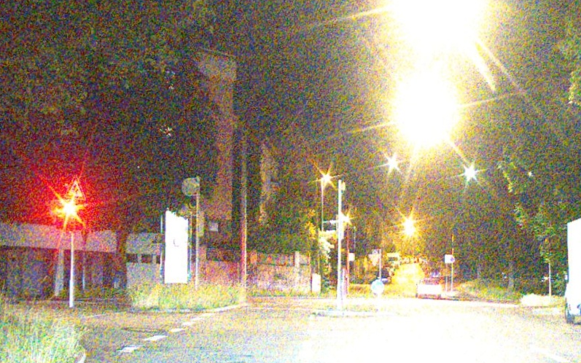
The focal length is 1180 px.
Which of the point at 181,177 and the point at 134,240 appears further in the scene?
the point at 134,240

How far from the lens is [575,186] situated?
43.8 m

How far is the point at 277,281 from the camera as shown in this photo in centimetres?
7155

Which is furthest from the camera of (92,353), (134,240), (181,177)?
(134,240)

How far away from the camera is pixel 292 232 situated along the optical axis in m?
77.2

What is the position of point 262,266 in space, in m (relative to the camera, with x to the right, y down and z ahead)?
(-1.65, 4.83, 70.80)

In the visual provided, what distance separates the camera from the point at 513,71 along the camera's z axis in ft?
143

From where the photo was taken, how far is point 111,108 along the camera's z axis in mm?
51178

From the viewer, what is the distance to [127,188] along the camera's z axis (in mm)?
49099

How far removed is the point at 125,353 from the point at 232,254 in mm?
48118

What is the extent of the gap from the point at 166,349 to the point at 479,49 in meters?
26.2

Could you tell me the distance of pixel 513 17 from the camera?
1695 inches

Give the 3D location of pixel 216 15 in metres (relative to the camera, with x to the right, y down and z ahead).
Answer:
(-1.40, -3.04, 23.38)

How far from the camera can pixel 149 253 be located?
213ft

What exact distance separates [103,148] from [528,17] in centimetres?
1805

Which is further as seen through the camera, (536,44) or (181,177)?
(181,177)

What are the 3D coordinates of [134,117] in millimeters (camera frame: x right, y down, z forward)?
(-6587, -2577, 51953)

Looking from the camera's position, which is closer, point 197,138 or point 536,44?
point 536,44

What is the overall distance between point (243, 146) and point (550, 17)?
3005 centimetres

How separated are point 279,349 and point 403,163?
50509 mm

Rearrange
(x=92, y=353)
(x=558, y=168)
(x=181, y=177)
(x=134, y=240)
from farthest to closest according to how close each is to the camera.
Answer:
(x=134, y=240) → (x=181, y=177) → (x=558, y=168) → (x=92, y=353)

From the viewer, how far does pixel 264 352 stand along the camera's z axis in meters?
21.6

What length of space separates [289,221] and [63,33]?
53918 millimetres
